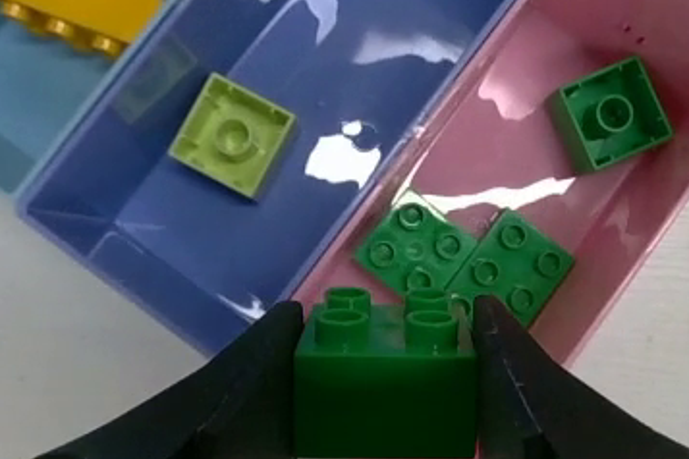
Is there more horizontal room between the pink bin at 674,201 and the right edge of the photo than between it and the left edge?

no

Suppose the left side of the image were blacked out. Would the part of the pink bin at 674,201 be hidden?

no

